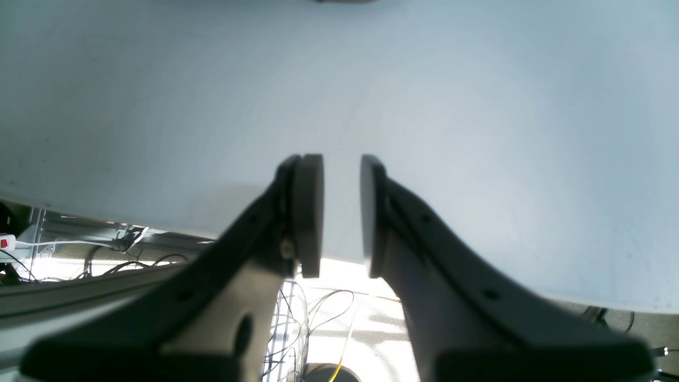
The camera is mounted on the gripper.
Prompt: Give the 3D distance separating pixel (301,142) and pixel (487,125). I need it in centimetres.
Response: 12.1 cm

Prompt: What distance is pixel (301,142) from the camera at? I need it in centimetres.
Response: 18.9 cm

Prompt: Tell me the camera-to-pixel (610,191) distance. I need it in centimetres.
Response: 18.1 cm

